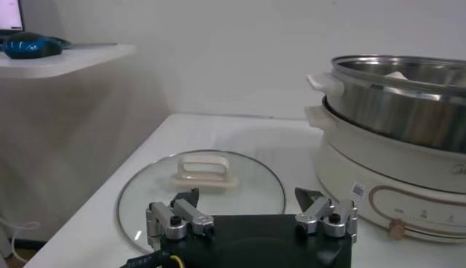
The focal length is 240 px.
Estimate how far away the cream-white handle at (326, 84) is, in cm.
33.5
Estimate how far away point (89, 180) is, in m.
0.920
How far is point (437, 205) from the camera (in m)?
0.298
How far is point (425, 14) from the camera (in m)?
0.598
